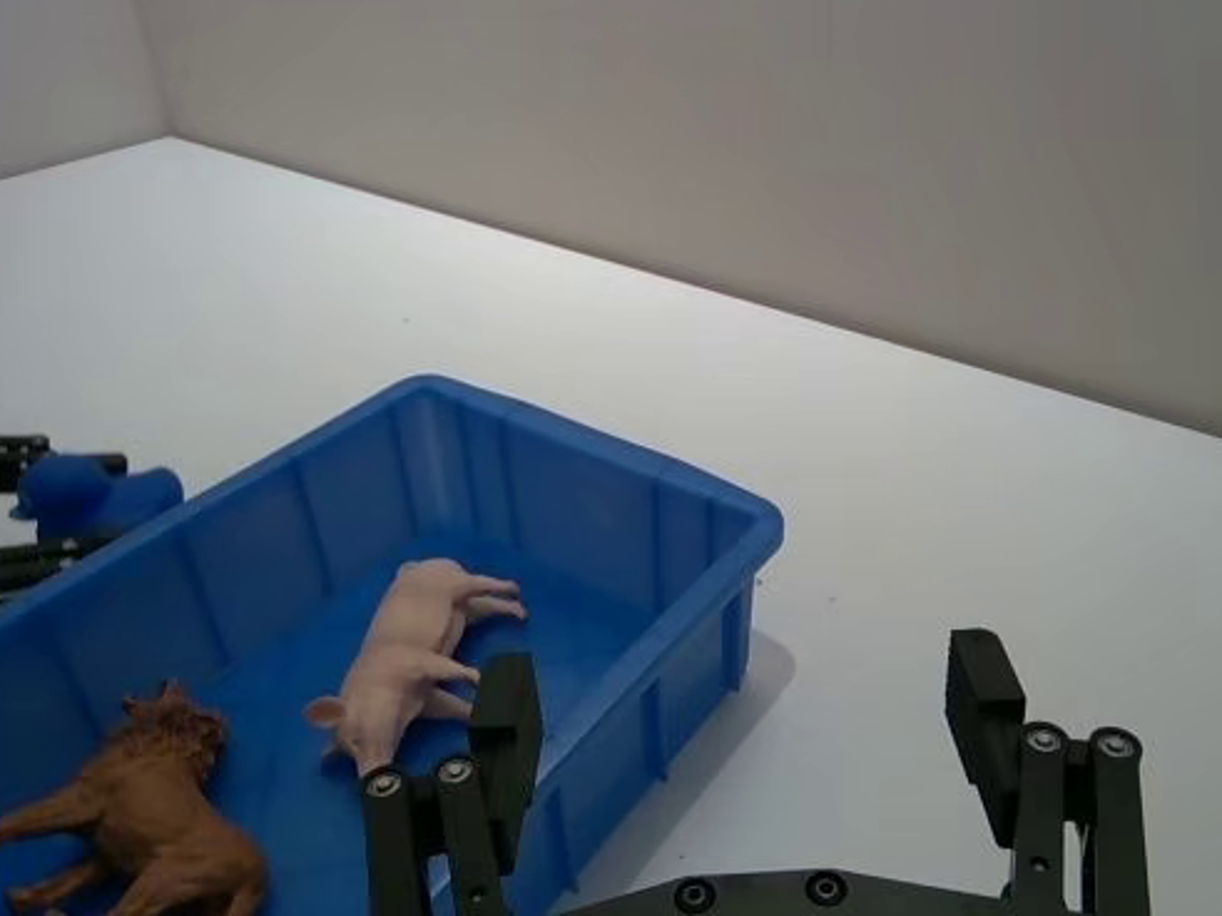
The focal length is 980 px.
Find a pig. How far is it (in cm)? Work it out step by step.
Location: (434, 598)
Opposite edges: (354, 759), (478, 576)
Span in the image = sqrt((478 - 354)**2 + (759 - 576)**2) = 221 px
True span ~ 8.0 cm
Depth = focal length * true span / span in the image = 980 * 8.0 / 221 = 35.5 cm
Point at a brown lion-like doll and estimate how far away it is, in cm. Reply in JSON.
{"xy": [148, 817], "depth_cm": 27.7}
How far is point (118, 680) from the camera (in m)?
0.320
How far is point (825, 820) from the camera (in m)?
0.321
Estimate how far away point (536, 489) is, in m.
0.396
